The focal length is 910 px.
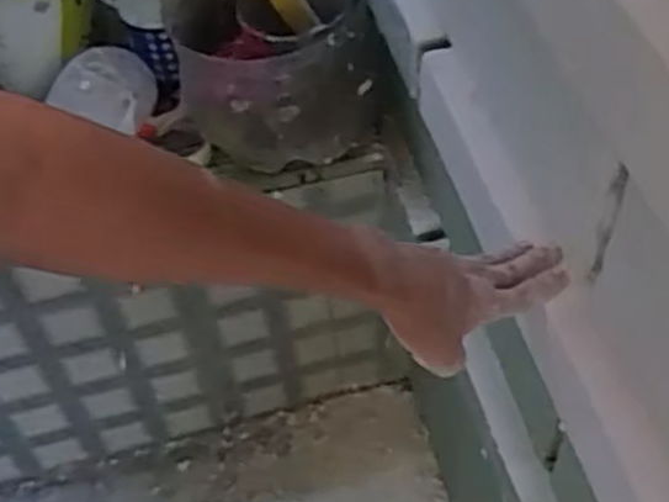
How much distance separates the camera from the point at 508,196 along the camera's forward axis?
811 millimetres

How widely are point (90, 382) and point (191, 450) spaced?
0.787 ft

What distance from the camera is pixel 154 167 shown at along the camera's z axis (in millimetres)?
444

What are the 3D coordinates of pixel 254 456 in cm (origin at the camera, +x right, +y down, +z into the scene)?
(-12.6, 33.0, 150.5)

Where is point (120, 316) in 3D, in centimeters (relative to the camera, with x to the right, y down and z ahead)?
(-28.6, 8.6, 126.1)

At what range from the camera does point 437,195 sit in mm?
1079

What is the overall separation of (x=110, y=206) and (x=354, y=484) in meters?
1.112

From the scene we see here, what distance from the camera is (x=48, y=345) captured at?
125.9 centimetres

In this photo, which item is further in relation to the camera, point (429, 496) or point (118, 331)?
point (429, 496)

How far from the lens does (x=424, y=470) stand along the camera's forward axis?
1467mm

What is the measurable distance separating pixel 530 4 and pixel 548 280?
21.1 cm

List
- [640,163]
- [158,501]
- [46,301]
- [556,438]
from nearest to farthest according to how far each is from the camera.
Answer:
[640,163]
[556,438]
[46,301]
[158,501]

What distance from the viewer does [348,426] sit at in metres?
1.522

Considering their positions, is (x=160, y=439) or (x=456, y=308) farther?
(x=160, y=439)

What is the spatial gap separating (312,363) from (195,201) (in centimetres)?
101.6

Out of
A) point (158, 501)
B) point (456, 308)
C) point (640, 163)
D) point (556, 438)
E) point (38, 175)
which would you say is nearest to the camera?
point (38, 175)

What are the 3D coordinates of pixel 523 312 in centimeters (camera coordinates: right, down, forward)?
(14.3, 4.7, 68.3)

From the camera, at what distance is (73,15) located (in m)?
1.168

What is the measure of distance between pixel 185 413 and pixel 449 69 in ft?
2.678

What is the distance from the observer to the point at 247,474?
4.885ft

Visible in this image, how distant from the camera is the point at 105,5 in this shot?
1158mm

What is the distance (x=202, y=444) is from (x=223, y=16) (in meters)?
0.726

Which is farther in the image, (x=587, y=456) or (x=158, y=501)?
(x=158, y=501)
